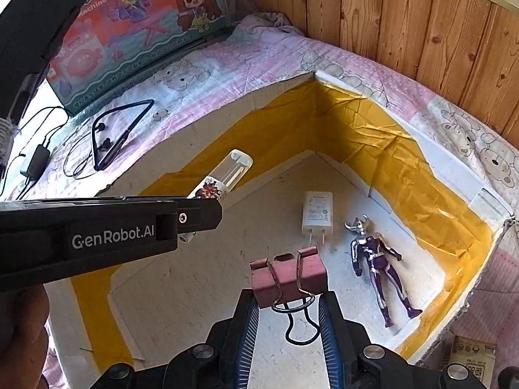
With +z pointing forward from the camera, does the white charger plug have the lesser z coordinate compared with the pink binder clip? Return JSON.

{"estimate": "no"}

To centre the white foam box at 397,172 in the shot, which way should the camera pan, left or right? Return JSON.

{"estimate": "right"}

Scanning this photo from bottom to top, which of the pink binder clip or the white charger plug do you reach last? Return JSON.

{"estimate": "the white charger plug"}

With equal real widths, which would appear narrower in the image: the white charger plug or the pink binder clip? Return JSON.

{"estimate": "the white charger plug"}

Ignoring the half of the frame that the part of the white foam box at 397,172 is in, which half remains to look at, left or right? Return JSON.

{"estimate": "left"}

